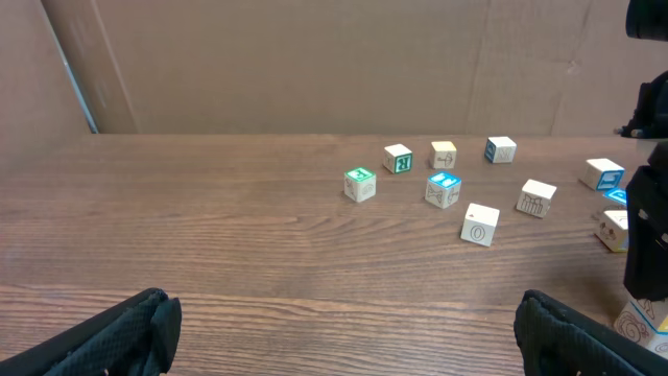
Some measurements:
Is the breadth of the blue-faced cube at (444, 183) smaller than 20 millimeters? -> No.
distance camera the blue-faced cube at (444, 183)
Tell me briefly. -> Close to 403 millimeters.
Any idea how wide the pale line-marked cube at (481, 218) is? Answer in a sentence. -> I'd say 30 millimeters.
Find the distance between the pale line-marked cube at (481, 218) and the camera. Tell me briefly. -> 345 millimeters from the camera.
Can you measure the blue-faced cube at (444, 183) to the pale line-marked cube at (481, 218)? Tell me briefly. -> Somewhere around 72 millimeters.
